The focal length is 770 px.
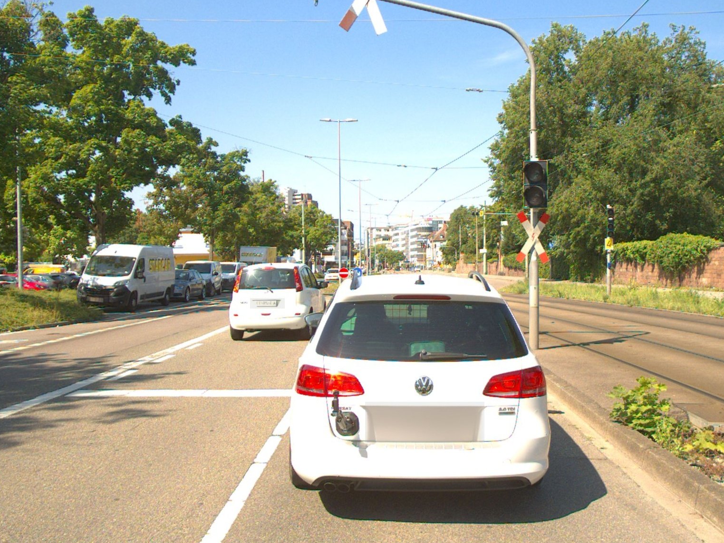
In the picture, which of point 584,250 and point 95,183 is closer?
point 95,183

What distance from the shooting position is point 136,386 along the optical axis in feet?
32.6

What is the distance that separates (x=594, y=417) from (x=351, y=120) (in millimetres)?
41758

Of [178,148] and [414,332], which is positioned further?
[178,148]

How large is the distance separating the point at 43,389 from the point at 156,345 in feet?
18.8

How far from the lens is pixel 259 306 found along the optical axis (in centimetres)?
1527

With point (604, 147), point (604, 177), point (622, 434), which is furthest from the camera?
point (604, 147)

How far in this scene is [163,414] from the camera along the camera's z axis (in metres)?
8.09

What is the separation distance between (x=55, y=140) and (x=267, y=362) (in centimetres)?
2224

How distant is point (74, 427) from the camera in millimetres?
7426

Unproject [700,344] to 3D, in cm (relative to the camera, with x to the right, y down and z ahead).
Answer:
(570, 118, 1262)

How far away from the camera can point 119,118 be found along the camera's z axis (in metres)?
32.7

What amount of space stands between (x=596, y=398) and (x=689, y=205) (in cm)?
4913

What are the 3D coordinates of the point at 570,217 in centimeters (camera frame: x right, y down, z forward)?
(1428, -357, 5186)

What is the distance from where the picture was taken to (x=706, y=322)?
17341mm

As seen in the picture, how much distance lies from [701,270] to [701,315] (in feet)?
56.6

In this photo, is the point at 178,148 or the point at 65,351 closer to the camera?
the point at 65,351

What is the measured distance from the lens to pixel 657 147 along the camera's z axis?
48.7 metres

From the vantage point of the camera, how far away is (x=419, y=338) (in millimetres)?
4457

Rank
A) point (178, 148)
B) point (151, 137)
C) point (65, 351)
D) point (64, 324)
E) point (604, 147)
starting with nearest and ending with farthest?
point (65, 351) < point (64, 324) < point (178, 148) < point (151, 137) < point (604, 147)

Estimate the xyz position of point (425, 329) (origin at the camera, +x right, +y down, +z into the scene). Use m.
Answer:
(0.37, 0.32, 4.48)

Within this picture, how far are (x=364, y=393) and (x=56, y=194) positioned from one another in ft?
91.7

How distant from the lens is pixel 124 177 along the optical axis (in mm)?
33191
